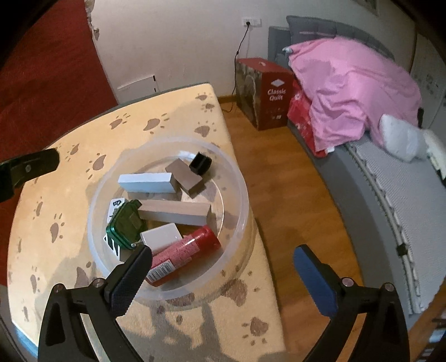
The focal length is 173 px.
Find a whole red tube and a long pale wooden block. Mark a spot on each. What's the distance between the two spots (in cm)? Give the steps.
Whole red tube: pixel (183, 252), depth ≈ 16.6 cm
Long pale wooden block: pixel (175, 213), depth ≈ 19.3 cm
Offset across the image ≈ 4.0 cm
Depth offset = 19.3 − 16.6 = 2.7 cm
Total distance = √(offset across the image² + depth offset²) = √(4.0² + 2.7²) = 4.8 cm
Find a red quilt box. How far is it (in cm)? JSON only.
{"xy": [267, 94], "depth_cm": 107.4}
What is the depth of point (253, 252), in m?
0.20
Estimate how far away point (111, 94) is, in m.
1.16
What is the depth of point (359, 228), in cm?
73.2
